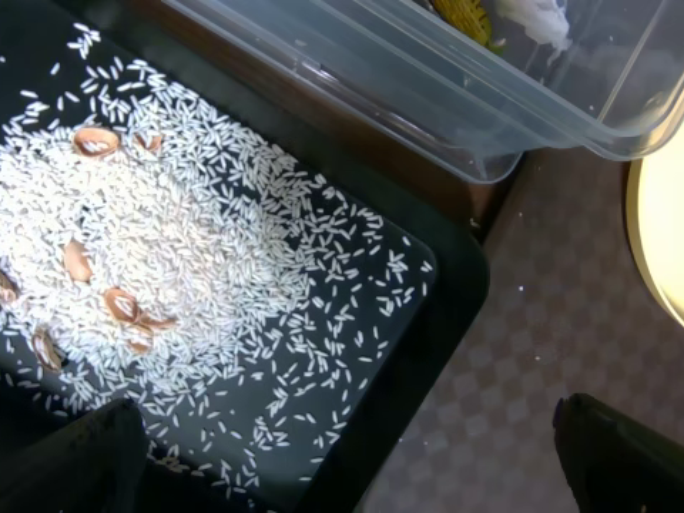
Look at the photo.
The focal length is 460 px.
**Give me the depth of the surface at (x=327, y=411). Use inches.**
Approximately 9.5 inches.

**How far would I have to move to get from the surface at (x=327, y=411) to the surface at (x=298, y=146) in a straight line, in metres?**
0.136 metres

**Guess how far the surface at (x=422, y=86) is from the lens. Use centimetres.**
About 18.1 centimetres.

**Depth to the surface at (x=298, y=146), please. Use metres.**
It's 0.224 metres away.

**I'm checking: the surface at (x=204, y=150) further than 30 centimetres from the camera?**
no

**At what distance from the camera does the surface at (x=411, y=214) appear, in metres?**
Roughly 0.227 metres.

